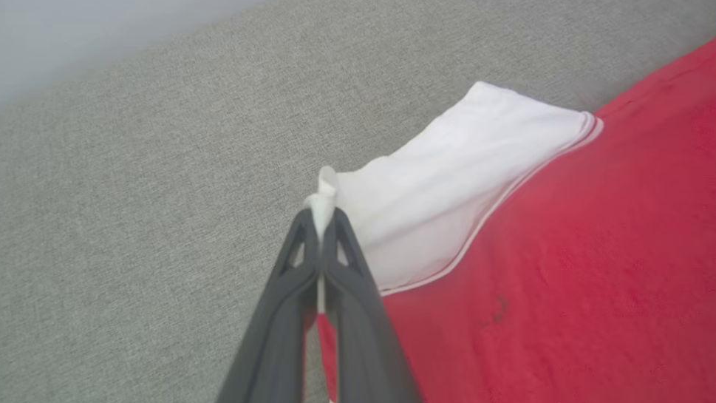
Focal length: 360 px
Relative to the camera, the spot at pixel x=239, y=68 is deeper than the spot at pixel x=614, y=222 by 5cm.
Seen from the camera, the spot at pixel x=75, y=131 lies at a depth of 25cm.
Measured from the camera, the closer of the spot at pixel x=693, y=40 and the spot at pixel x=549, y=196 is the spot at pixel x=549, y=196.
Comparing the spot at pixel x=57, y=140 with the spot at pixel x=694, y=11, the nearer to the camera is the spot at pixel x=57, y=140.
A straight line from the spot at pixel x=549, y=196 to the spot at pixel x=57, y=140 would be 34cm long.
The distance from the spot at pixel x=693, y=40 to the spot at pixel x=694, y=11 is 4cm.
